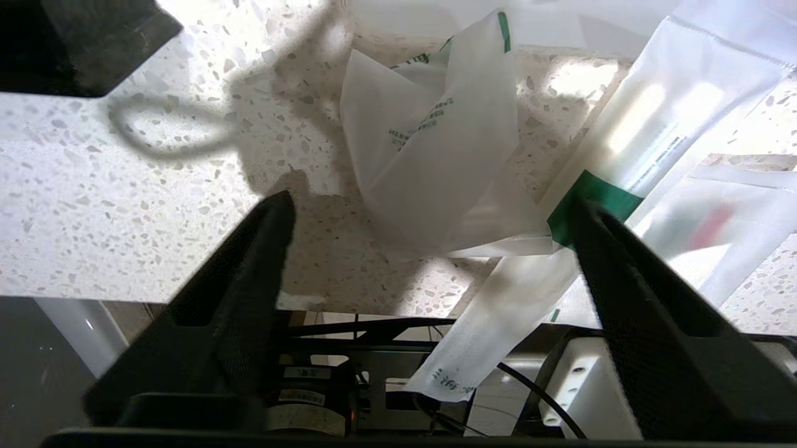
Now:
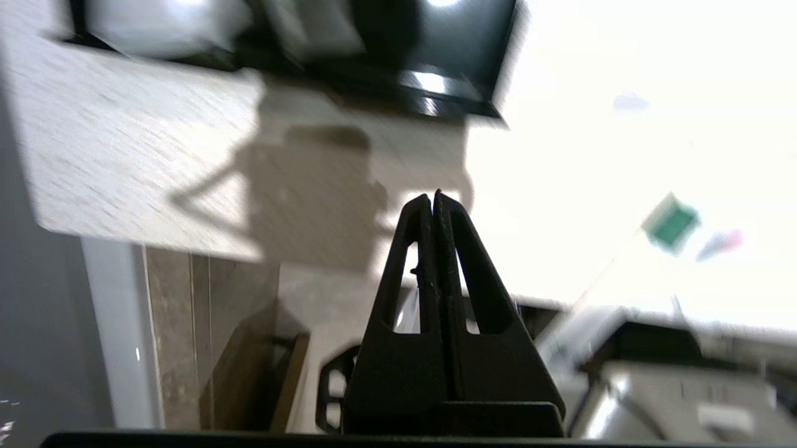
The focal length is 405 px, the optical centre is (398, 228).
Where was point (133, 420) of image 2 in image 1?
hidden
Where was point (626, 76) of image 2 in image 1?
out of view
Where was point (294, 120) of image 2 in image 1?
out of view
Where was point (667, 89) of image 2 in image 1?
out of view
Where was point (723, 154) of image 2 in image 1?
[675, 46]
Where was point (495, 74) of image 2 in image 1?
out of view
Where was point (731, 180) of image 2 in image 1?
[694, 98]
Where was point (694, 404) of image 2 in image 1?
hidden
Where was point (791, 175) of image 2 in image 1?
out of view
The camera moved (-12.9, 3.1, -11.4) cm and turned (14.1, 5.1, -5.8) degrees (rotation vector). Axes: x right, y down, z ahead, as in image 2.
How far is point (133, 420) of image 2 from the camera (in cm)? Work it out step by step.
In image 1: hidden, so can't triangulate
Depth ≈ 68.1 cm
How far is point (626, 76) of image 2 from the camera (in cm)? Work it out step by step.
In image 1: out of view, so can't triangulate
Depth ≈ 22.9 cm
